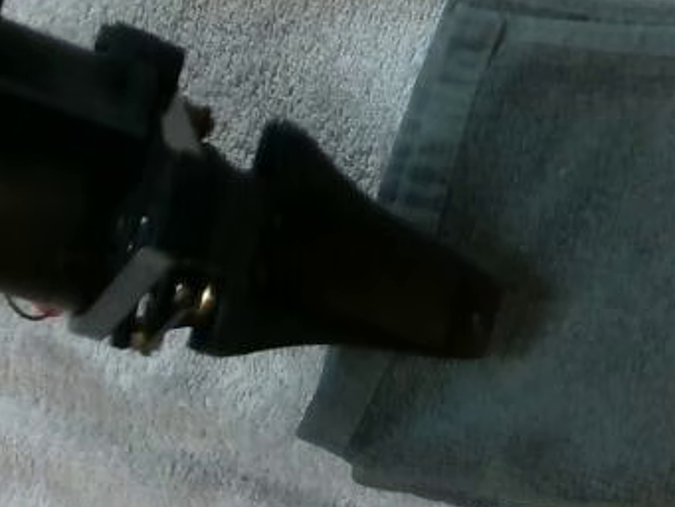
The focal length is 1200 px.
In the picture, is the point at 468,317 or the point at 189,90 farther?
the point at 189,90

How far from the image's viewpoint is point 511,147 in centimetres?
36.7

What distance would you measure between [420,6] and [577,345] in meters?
0.123

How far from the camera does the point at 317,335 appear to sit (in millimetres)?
314

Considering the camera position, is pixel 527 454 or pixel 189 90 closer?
pixel 527 454

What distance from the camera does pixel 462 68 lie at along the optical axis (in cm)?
38.1

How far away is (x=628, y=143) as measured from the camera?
35.2 centimetres

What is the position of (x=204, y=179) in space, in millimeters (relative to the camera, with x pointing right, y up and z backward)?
(-27, 15, -257)

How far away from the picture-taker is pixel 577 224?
0.352 m

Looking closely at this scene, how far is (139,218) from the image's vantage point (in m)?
0.263

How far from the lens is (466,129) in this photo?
0.375 meters

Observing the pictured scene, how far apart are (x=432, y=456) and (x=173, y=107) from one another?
0.133 metres

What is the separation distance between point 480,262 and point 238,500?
0.350ft

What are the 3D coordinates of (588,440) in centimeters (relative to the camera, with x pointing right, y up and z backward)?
(7.1, -5.3, -33.5)

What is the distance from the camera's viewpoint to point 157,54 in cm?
30.1

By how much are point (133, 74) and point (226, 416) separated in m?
0.138

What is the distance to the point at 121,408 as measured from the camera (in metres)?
0.405

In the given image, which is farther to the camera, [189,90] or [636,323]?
[189,90]

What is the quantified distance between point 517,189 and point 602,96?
37 millimetres

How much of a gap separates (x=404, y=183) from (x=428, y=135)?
0.054ft

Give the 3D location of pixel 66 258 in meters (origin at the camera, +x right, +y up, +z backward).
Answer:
(-0.059, -0.001, -0.274)
